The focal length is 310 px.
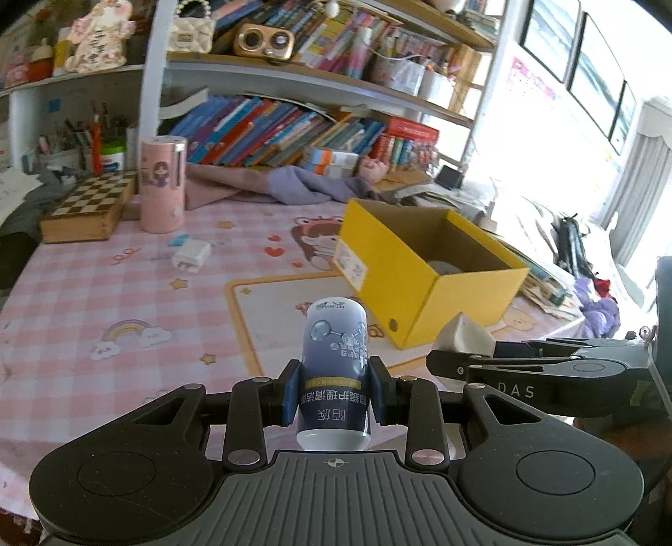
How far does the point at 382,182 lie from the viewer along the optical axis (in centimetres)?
88.0

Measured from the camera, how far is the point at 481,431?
0.229 ft

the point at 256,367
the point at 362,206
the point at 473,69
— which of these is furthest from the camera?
the point at 473,69

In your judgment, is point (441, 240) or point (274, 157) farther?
point (274, 157)

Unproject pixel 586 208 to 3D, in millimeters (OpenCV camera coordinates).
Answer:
(2303, -761, 2163)

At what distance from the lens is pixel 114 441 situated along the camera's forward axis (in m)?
0.055

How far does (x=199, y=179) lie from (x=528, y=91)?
1656mm

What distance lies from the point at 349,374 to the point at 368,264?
1.115 ft

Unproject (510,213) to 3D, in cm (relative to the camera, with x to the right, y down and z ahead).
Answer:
(84.0, -37.3, 133.5)

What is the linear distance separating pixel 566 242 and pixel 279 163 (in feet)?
5.857

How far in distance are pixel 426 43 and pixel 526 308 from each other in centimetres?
83.5

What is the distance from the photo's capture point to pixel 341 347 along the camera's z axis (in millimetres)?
131

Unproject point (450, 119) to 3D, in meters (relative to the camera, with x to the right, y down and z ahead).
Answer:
(0.384, -0.584, 0.912)

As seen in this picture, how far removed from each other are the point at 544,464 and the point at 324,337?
101mm

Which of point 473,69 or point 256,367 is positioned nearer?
point 256,367

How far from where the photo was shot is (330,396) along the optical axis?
11.8cm

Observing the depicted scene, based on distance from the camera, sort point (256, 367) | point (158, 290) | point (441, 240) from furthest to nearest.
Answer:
point (441, 240) > point (158, 290) > point (256, 367)

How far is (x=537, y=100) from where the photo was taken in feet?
4.094

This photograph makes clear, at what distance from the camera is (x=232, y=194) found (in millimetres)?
658

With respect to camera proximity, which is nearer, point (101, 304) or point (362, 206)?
point (101, 304)

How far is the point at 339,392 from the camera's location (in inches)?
4.69

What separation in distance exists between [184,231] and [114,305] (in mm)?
225

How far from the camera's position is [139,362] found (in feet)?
0.933
